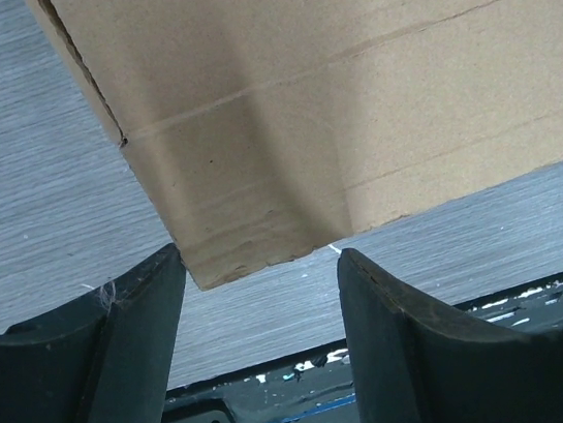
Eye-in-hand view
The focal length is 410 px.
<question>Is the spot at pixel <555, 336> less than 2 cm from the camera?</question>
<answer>nope</answer>
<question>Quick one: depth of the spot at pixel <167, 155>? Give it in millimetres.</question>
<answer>108 mm</answer>
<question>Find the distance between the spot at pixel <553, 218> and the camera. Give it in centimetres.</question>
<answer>25.7 cm</answer>
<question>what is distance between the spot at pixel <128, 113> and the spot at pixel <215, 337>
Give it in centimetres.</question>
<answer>19.2 cm</answer>
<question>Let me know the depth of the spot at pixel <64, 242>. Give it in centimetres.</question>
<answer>20.3 cm</answer>
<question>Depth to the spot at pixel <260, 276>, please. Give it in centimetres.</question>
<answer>24.0 cm</answer>
